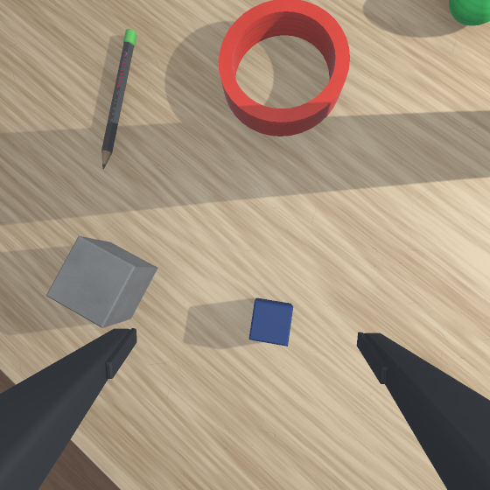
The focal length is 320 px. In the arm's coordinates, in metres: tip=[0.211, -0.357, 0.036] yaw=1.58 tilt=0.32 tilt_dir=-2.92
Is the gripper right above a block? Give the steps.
Block: pixel (271, 321)
Going straight down, the gripper lands at: (257, 306)
Gap right in the picture ~ 0.009 m
Gap up in the picture ~ -0.010 m
Picture right, in the arm's axes = (cos(yaw), sin(yaw)) = (cos(1.58), sin(1.58)) = (-0.009, 1.000)
Picture up, in the arm's axes = (-sin(yaw), cos(yaw)) = (-1.000, -0.009)
Move = gap right * picture right + gap up * picture up = 0.009 * (-0.009, 1.000) + (-0.010) * (-1.000, -0.009) = (0.010, 0.009) m
Goal = tip + move = (0.211, -0.357) + (0.010, 0.009) = (0.221, -0.348) m
Length of the move = sqrt(0.010**2 + 0.009**2) = 0.013 m
Lined up (within 0.02 m)? 0.013 < 0.02, so yes
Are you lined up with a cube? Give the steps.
Cube: pixel (101, 282)
Going straight down, the gripper lands at: (257, 306)
Gap right in the picture ~ -0.102 m
Gap up in the picture ~ 0.015 m
Picture right, in the arm's axes = (cos(yaw), sin(yaw)) = (cos(1.58), sin(1.58)) = (-0.009, 1.000)
Picture up, in the arm's axes = (-sin(yaw), cos(yaw)) = (-1.000, -0.009)
Move = gap right * picture right + gap up * picture up = -0.102 * (-0.009, 1.000) + 0.015 * (-1.000, -0.009) = (-0.014, -0.102) m
Goal = tip + move = (0.211, -0.357) + (-0.014, -0.102) = (0.197, -0.459) m
Length of the move = sqrt((-0.014)**2 + (-0.102)**2) = 0.103 m
Lined up (within 0.02 m)? 0.103 >= 0.02, so no
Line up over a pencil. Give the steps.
Pencil: pixel (118, 95)
Going straight down, the gripper lands at: (257, 306)
Gap right in the picture ~ -0.116 m
Gap up in the picture ~ 0.165 m
Picture right, in the arm's axes = (cos(yaw), sin(yaw)) = (cos(1.58), sin(1.58)) = (-0.009, 1.000)
Picture up, in the arm's axes = (-sin(yaw), cos(yaw)) = (-1.000, -0.009)
Move = gap right * picture right + gap up * picture up = -0.116 * (-0.009, 1.000) + 0.165 * (-1.000, -0.009) = (-0.164, -0.117) m
Goal = tip + move = (0.211, -0.357) + (-0.164, -0.117) = (0.047, -0.474) m
Length of the move = sqrt((-0.164)**2 + (-0.117)**2) = 0.201 m
Lined up already (within 0.02 m)? 0.201 >= 0.02, so no
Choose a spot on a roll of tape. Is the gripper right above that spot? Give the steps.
Roll of tape: pixel (285, 24)
Going straight down, the gripper lands at: (257, 306)
Gap right in the picture ~ 0.018 m
Gap up in the picture ~ 0.218 m
Picture right, in the arm's axes = (cos(yaw), sin(yaw)) = (cos(1.58), sin(1.58)) = (-0.009, 1.000)
Picture up, in the arm's axes = (-sin(yaw), cos(yaw)) = (-1.000, -0.009)
Move = gap right * picture right + gap up * picture up = 0.018 * (-0.009, 1.000) + 0.218 * (-1.000, -0.009) = (-0.218, 0.016) m
Goal = tip + move = (0.211, -0.357) + (-0.218, 0.016) = (-0.007, -0.341) m
Length of the move = sqrt((-0.218)**2 + 0.016**2) = 0.219 m
Lined up (within 0.02 m)? 0.219 >= 0.02, so no
